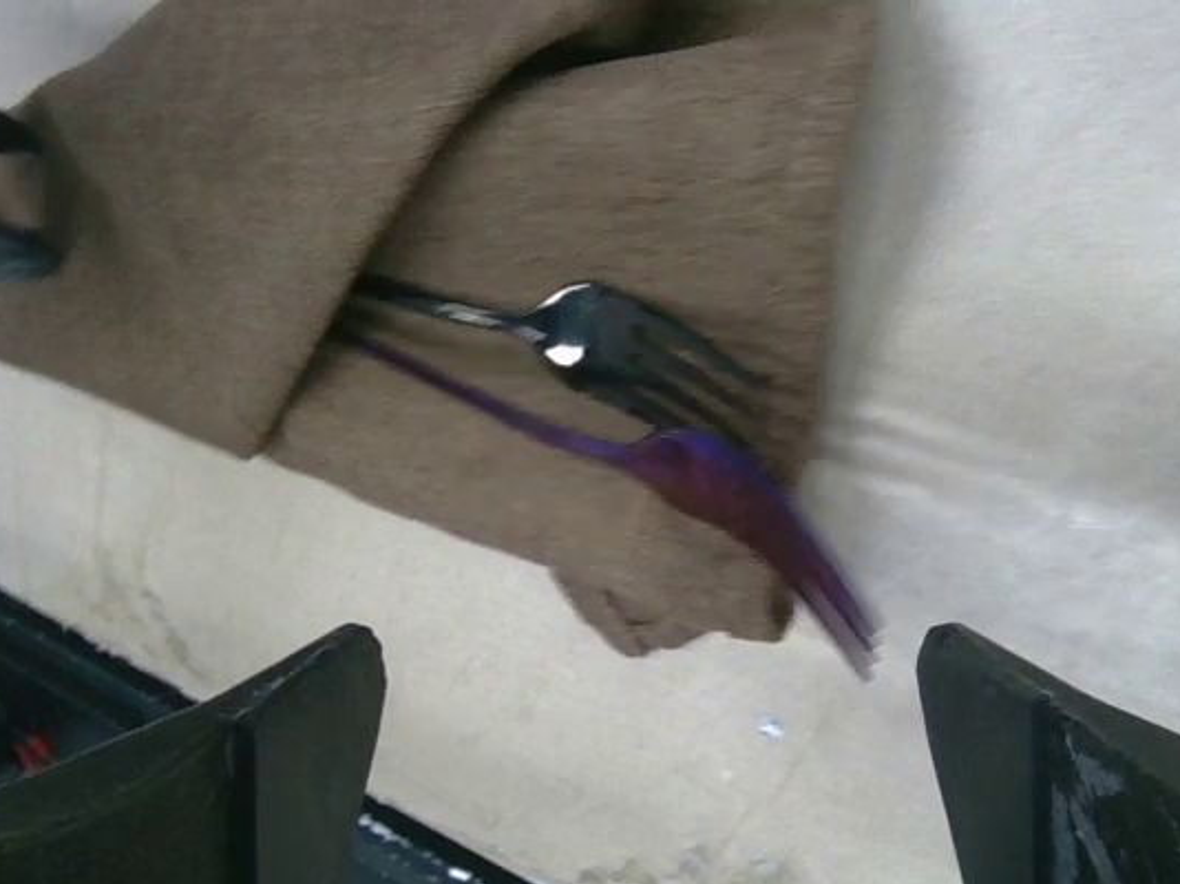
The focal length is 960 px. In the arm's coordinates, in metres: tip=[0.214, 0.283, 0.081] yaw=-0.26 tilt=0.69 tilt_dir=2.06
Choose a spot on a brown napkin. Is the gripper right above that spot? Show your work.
Brown napkin: pixel (502, 149)
Where the gripper would land: (780, 533)
Error right in the picture ≈ -0.053 m
Error up in the picture ≈ 0.071 m
Picture right, in the arm's axes = (cos(yaw), sin(yaw)) = (cos(-0.26), sin(-0.26)) = (0.966, -0.257)
Picture up, in the arm's axes = (-sin(yaw), cos(yaw)) = (0.257, 0.966)
Move = error right * picture right + error up * picture up = -0.053 * (0.966, -0.257) + 0.071 * (0.257, 0.966) = (-0.033, 0.082) m
Target = tip + move = (0.214, 0.283) + (-0.033, 0.082) = (0.181, 0.365) m
Length of the move = sqrt((-0.033)^2 + 0.082^2) = 0.088 m
Lined up (within 0.02 m)? 0.088 >= 0.02, so no
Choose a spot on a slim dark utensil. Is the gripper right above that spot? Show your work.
Slim dark utensil: pixel (703, 476)
Where the gripper would land: (780, 533)
Error right in the picture ≈ -0.014 m
Error up in the picture ≈ 0.012 m
Picture right, in the arm's axes = (cos(yaw), sin(yaw)) = (cos(-0.26), sin(-0.26)) = (0.966, -0.257)
Picture up, in the arm's axes = (-sin(yaw), cos(yaw)) = (0.257, 0.966)
Move = error right * picture right + error up * picture up = -0.014 * (0.966, -0.257) + 0.012 * (0.257, 0.966) = (-0.010, 0.015) m
Target = tip + move = (0.214, 0.283) + (-0.010, 0.015) = (0.204, 0.298) m
Length of the move = sqrt((-0.010)^2 + 0.015^2) = 0.018 m
Lined up (within 0.02 m)? 0.018 < 0.02, so yes
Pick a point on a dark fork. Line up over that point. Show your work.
Dark fork: pixel (626, 354)
Where the gripper would land: (780, 533)
Error right in the picture ≈ -0.028 m
Error up in the picture ≈ 0.035 m
Picture right, in the arm's axes = (cos(yaw), sin(yaw)) = (cos(-0.26), sin(-0.26)) = (0.966, -0.257)
Picture up, in the arm's axes = (-sin(yaw), cos(yaw)) = (0.257, 0.966)
Move = error right * picture right + error up * picture up = -0.028 * (0.966, -0.257) + 0.035 * (0.257, 0.966) = (-0.018, 0.041) m
Target = tip + move = (0.214, 0.283) + (-0.018, 0.041) = (0.196, 0.324) m
Length of the move = sqrt((-0.018)^2 + 0.041^2) = 0.045 m
Lined up to begin with (within 0.02 m)? 0.045 >= 0.02, so no
